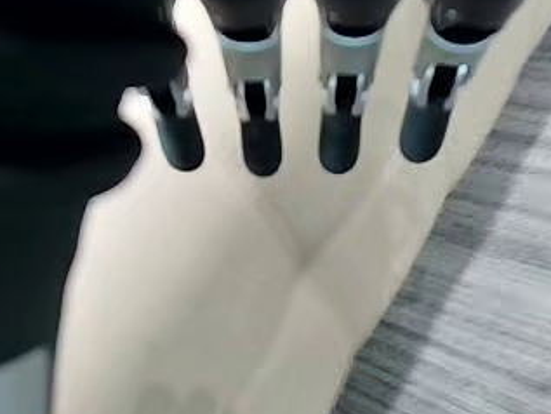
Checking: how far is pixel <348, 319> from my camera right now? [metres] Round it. approx. 0.45 m
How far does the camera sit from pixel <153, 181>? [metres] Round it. approx. 0.27 m
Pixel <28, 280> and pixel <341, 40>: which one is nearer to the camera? pixel <28, 280>
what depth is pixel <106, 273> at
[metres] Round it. approx. 0.27 m
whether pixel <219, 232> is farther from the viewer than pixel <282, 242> no
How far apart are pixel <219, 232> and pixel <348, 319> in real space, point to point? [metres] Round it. approx. 0.19 m
